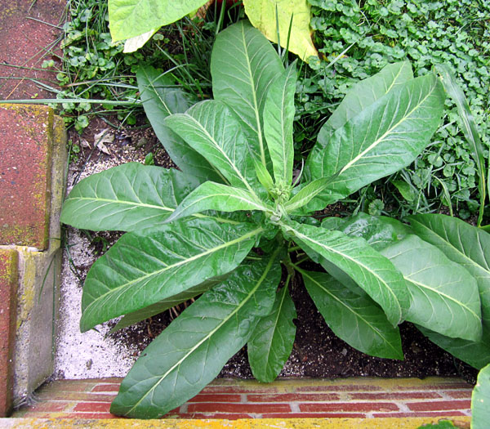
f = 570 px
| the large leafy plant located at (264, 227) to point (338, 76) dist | 45 cm |
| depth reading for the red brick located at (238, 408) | 107 cm |
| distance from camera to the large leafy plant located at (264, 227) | 104 cm |
